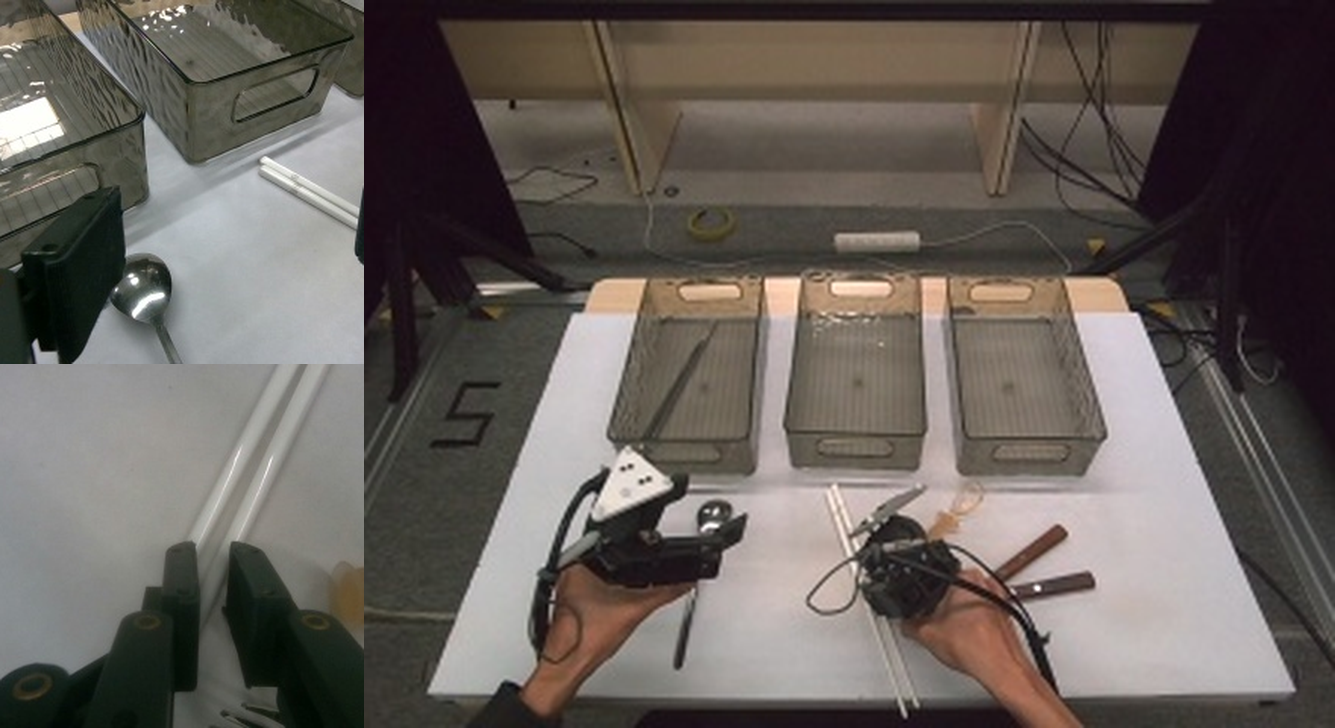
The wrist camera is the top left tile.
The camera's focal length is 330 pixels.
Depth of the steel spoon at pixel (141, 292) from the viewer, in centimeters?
approximately 18.4 cm
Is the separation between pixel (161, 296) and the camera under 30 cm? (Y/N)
Y
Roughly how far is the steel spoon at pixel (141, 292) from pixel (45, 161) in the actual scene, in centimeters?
approximately 8.5 cm
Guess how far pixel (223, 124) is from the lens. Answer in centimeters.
approximately 24.2 cm
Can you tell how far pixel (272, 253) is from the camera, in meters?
approximately 0.213 m
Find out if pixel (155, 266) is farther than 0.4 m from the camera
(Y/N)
N
